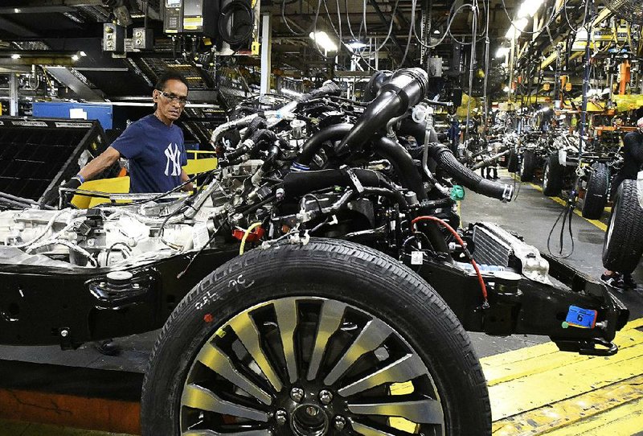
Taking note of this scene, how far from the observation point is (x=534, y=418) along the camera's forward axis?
104 inches

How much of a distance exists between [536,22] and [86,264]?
8.50m

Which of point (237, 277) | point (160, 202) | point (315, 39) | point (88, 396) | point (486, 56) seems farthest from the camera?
point (315, 39)

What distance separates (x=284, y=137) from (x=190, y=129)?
6312 mm

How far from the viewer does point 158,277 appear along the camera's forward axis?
198 centimetres

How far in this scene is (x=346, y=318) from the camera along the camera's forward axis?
165cm

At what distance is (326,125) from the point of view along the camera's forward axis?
2.30 meters

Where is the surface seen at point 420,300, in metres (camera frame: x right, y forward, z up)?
(0.30, 1.50, -0.25)

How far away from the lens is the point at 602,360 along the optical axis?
343cm

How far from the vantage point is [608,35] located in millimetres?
9227

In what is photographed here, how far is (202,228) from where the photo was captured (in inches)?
91.7

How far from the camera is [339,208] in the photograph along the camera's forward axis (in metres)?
1.77

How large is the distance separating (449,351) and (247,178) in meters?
1.13

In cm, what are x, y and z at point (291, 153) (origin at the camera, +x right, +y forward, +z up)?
(-13, 218, 28)

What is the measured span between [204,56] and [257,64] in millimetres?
4785

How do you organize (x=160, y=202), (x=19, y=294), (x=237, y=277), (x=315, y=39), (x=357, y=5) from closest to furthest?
(x=237, y=277) → (x=19, y=294) → (x=160, y=202) → (x=315, y=39) → (x=357, y=5)

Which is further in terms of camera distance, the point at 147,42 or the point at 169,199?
the point at 147,42

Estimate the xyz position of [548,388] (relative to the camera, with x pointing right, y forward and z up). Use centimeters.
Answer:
(135, 300, -102)

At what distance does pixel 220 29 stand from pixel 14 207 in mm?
2933

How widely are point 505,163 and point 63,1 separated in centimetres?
1596

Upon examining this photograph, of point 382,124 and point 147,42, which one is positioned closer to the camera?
point 382,124

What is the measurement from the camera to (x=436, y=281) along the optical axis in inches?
76.0
